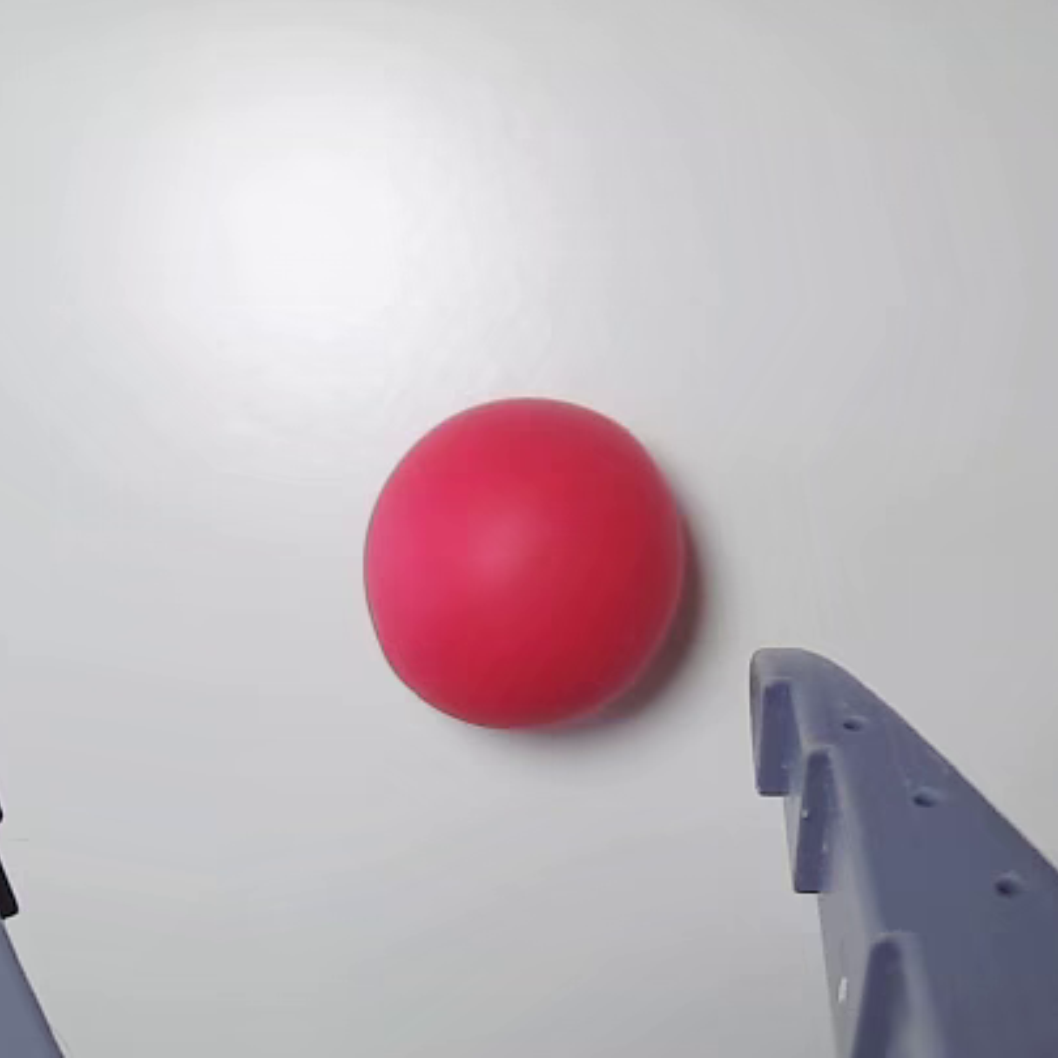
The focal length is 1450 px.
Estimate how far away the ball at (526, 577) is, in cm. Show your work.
Actual size ≈ 5.7 cm
Edge pixels: (526, 400), (526, 727)
Size in pixels = 727 - 400 = 327 px
Distance = focal length * actual size / size in pixels = 1450 * 5.7 / 327 = 25.3 cm
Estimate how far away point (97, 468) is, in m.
0.295
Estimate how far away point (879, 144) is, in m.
0.306
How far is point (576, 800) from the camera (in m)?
0.290
